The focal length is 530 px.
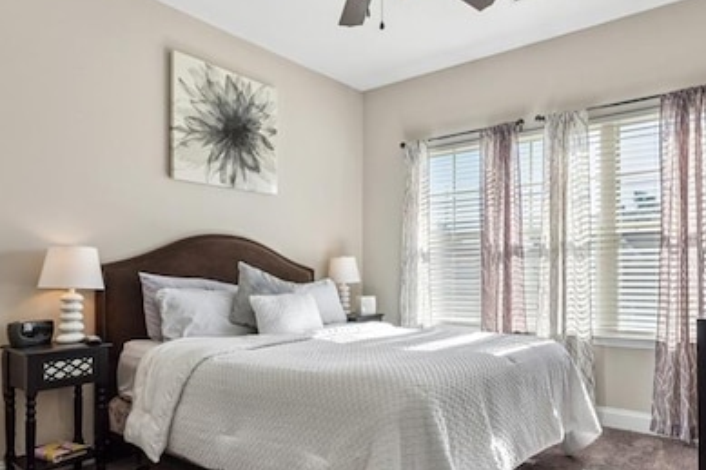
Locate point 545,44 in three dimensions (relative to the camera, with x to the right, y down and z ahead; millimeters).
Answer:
(1524, -1484, 4094)

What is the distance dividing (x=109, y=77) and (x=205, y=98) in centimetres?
64

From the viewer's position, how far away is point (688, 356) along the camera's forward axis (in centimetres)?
310

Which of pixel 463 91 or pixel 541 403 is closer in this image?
pixel 541 403

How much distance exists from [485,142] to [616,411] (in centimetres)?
231

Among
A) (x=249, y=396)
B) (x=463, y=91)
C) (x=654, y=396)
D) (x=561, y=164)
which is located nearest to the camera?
(x=249, y=396)

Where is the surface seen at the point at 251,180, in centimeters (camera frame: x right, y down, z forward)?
(-76, -41, 430)

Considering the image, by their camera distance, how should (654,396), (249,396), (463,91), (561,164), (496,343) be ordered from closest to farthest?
1. (249,396)
2. (496,343)
3. (654,396)
4. (561,164)
5. (463,91)

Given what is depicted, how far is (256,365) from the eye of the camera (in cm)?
237

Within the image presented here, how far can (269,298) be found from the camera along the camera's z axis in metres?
3.46

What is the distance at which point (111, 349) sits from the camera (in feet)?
10.8

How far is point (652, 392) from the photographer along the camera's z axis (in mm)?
3265

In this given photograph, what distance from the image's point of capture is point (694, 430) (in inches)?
119

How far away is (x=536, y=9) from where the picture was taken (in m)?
3.68

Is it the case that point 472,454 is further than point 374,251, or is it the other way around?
point 374,251

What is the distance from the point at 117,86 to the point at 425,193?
247 centimetres

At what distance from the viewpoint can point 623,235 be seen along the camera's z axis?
11.7 ft

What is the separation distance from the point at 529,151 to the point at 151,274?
289 centimetres

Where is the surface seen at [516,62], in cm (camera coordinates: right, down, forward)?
(134, -139, 426)

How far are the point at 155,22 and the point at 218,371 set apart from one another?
2.51 m

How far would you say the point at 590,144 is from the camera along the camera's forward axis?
378cm

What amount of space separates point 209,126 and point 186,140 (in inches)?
9.1

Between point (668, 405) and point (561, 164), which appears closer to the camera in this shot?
point (668, 405)
